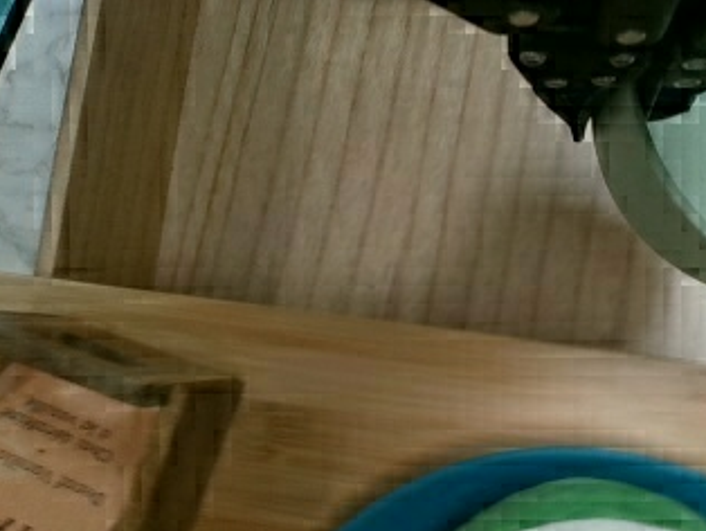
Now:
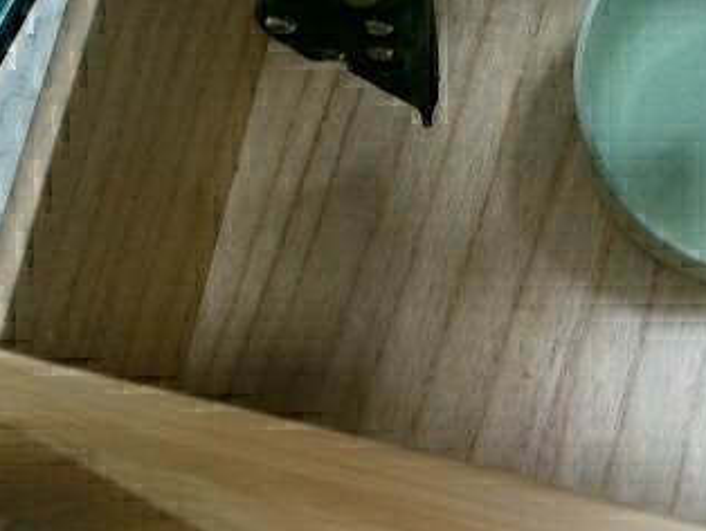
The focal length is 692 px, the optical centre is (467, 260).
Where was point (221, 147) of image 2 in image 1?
[161, 155]
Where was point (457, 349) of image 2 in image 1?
[327, 273]
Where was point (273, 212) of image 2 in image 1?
[200, 196]
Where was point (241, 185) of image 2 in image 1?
[177, 179]
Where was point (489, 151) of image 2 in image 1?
[338, 147]
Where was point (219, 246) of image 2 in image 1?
[165, 220]
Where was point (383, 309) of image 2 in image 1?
[278, 252]
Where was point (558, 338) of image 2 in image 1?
[388, 261]
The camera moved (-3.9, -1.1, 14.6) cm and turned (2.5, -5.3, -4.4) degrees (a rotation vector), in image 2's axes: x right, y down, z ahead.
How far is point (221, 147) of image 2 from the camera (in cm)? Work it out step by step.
In image 1: (161, 155)
Lens distortion: small
Without the rotation = (161, 155) rotated by (-2.5, 5.3, 4.4) degrees = (244, 169)
Shift in x = 244 - 221 = 23 px
Pixels from centre = 244 - 467 = -223 px
Depth = (focal length × move right - pixels from centre × move ahead) / shift = (692 × (-3.9) - (-223) × 14.6) / 23 = (-2698.8 - (-3255.8)) / 23 = 557 / 23 = 24.2 cm
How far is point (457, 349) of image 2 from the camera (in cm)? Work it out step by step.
In image 1: (327, 273)
Lens distortion: small
Without the rotation = (327, 273) rotated by (-2.5, 5.3, 4.4) degrees = (391, 295)
Shift in x = 391 - 457 = -66 px
Pixels from centre = 391 - 467 = -76 px
Depth = (focal length × move right - pixels from centre × move ahead) / shift = (692 × (-3.9) - (-76) × 14.6) / (-66) = (-2698.8 - (-1109.6)) / (-66) = -1589.2 / (-66) = 24.1 cm
